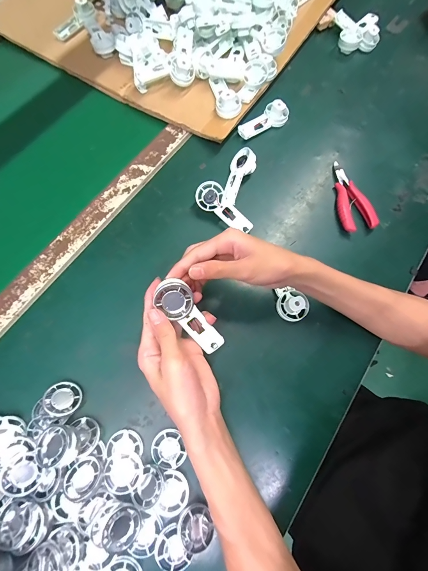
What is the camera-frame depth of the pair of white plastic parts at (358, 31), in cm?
53.4
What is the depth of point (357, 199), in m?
0.421
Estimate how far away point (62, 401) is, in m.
0.320
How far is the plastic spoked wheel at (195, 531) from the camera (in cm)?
28.4
